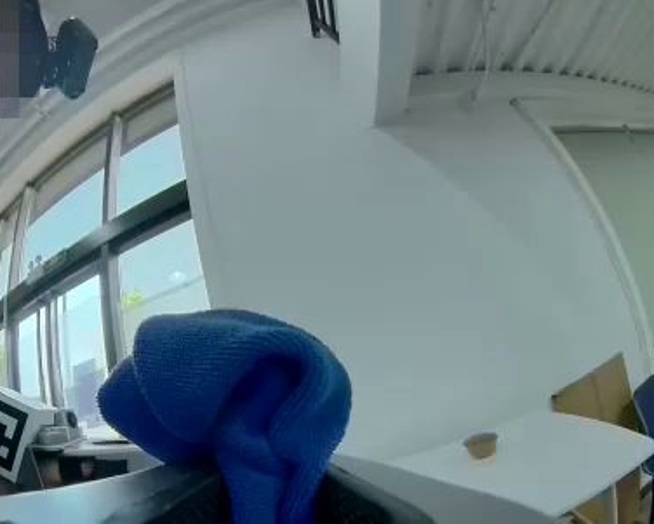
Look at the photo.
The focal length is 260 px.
Q: How far is the bowl at pixel (480, 444) from where the picture was taken?
(1) 1.3 ft (2) 2.2 ft (3) 3.6 ft
A: (2) 2.2 ft
Q: At what distance from the camera does the spot at (425, 333) appear?
(1) 7.8 ft (2) 3.6 ft
A: (2) 3.6 ft
Q: Report the depth value at the spot at (498, 242).
(1) 3.0 ft (2) 4.2 ft
A: (2) 4.2 ft
Q: how far behind the spot at (124, 265), depth-wise, is the spot at (93, 143)?
(1) 2.1 ft (2) 4.3 ft (3) 0.5 ft (4) 1.0 ft
A: (1) 2.1 ft
Q: How distant is the spot at (213, 396) from the bowl at pixel (480, 444)?
(1) 5.9 ft (2) 3.2 ft
A: (2) 3.2 ft
Q: Between the spot at (58, 216) and the spot at (213, 396), which is nearer the lens?
(1) the spot at (213, 396) (2) the spot at (58, 216)
A: (1) the spot at (213, 396)
